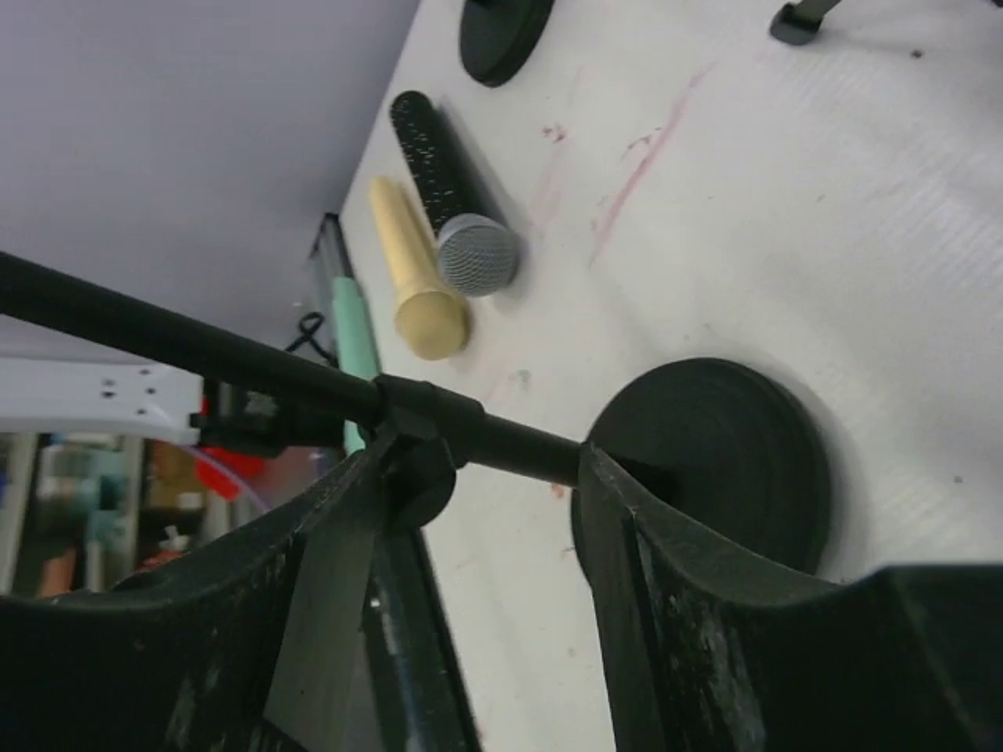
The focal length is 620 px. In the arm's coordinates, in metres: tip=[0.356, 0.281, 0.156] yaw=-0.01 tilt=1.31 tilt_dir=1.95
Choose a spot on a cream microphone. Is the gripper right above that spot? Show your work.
Cream microphone: at (430, 317)
Spot straight below the gripper: (781, 477)
Gap right in the image ≈ -0.232 m
Gap up in the image ≈ 0.125 m
Image right, in the arm's axes = (cos(yaw), sin(yaw)) = (cos(-0.01), sin(-0.01)) = (1.000, -0.010)
Image up, in the arm's axes = (-sin(yaw), cos(yaw)) = (0.010, 1.000)
Move = gap right · image right + gap up · image up = -0.232 · (1.000, -0.010) + 0.125 · (0.010, 1.000) = (-0.231, 0.127) m
Goal = tip + move = (0.356, 0.281) + (-0.231, 0.127) = (0.125, 0.408) m
Length of the move = √((-0.231)² + 0.127²) = 0.264 m
Lined up (within 0.02 m)? 0.264 ≥ 0.02, so no
